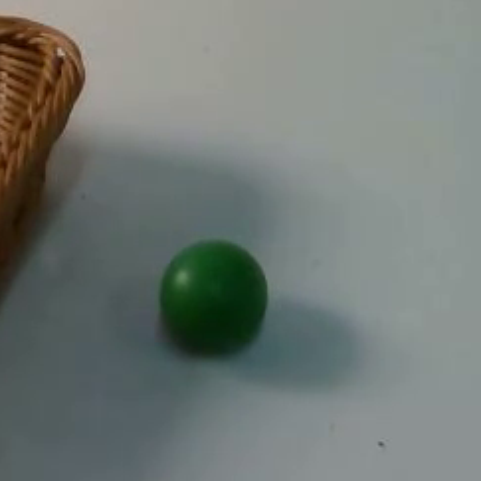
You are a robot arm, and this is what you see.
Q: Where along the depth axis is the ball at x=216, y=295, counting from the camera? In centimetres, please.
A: About 47.1 centimetres
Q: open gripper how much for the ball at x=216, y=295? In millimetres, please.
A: About 43 millimetres
